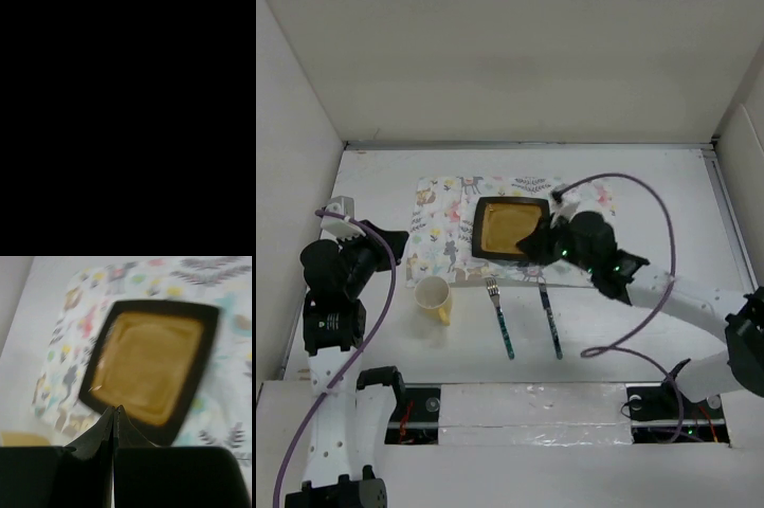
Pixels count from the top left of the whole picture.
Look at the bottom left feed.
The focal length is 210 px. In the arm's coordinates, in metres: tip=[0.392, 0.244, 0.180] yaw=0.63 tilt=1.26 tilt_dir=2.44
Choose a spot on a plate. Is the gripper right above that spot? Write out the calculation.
Plate: at (151, 366)
Spot straight below the gripper: (189, 426)
Offset right in the image ≈ -0.047 m
Offset up in the image ≈ 0.092 m
Image right, in the arm's axes = (cos(yaw), sin(yaw)) = (cos(0.63), sin(0.63)) = (0.808, 0.589)
Image up, in the arm's axes = (-sin(yaw), cos(yaw)) = (-0.589, 0.808)
Move = offset right * image right + offset up * image up = -0.047 * (0.808, 0.589) + 0.092 * (-0.589, 0.808) = (-0.092, 0.047) m
New position = tip + move = (0.392, 0.244) + (-0.092, 0.047) = (0.300, 0.291) m
Length of the move = sqrt((-0.092)^2 + 0.047^2) = 0.103 m
Lined up (within 0.02 m)? 0.103 >= 0.02, so no
